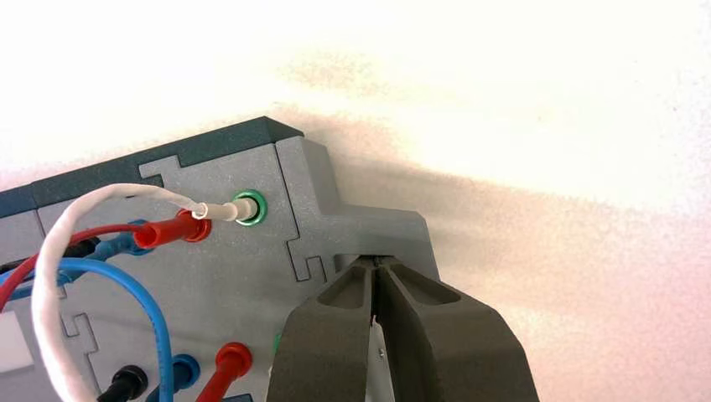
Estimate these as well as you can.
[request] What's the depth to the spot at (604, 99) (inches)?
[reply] 7.9 in
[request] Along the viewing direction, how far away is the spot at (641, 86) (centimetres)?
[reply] 20.0 cm
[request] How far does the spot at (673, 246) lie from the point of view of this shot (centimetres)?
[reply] 20.9 cm
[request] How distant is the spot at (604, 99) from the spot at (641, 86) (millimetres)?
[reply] 21 mm
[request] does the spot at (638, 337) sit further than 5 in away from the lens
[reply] yes
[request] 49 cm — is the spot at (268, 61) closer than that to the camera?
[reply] yes
